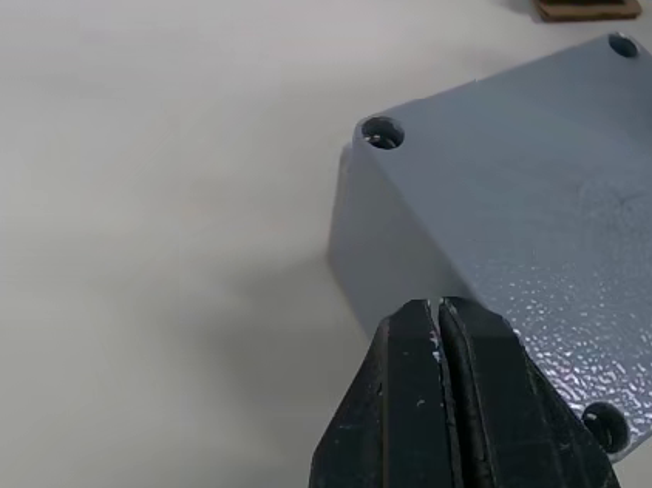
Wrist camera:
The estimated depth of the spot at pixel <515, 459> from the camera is 5.8 centimeters.
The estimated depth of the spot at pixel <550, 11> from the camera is 22.2 centimeters.
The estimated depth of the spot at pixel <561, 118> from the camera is 12.3 centimeters.
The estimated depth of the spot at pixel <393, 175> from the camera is 11.0 centimeters.
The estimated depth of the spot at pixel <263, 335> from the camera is 14.3 centimeters.
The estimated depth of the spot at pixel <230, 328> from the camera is 14.4 centimeters.
